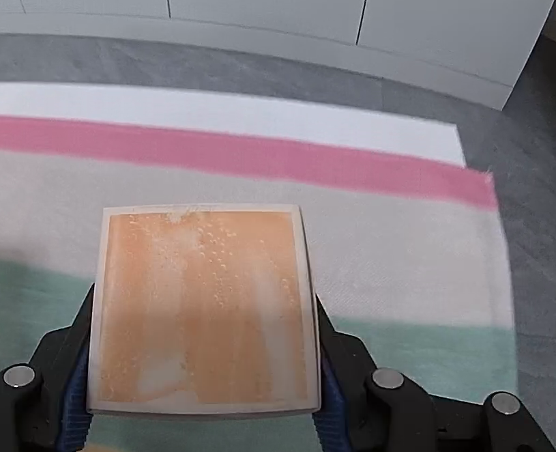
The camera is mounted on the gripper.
### From the camera, how far is the spot at pixel 60,250, in millimeters? No need to be exact. Return JSON.
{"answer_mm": 213}

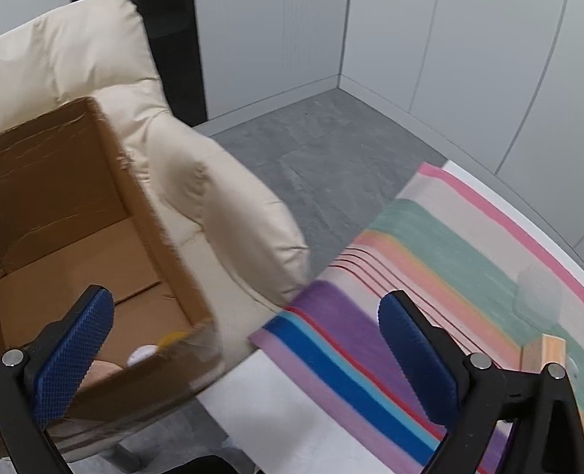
### From the camera, how far is the spot at pixel 419,247, in millimeters? No need to be exact. Return JSON.
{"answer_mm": 412}

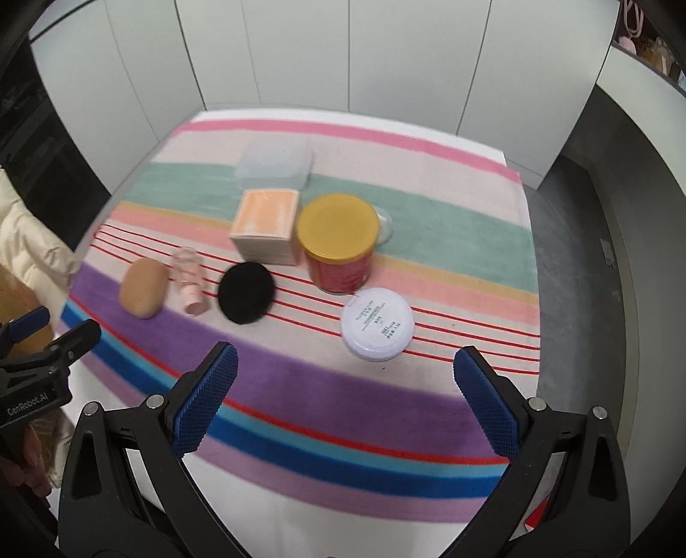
### From the camera, how far is the spot at pixel 345,271, in millimeters? No need to be exact. Return JSON.
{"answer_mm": 184}

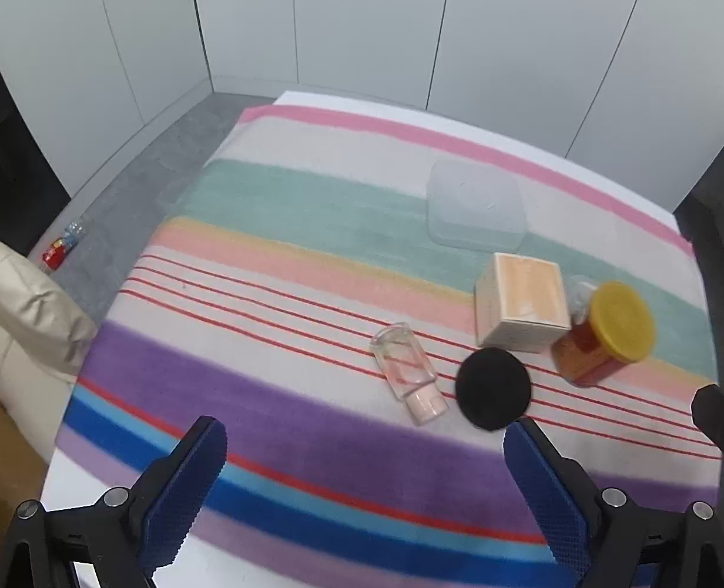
### From the camera, how far is the spot at pixel 602,168, in millimeters? No need to be exact. Return JSON.
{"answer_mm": 914}

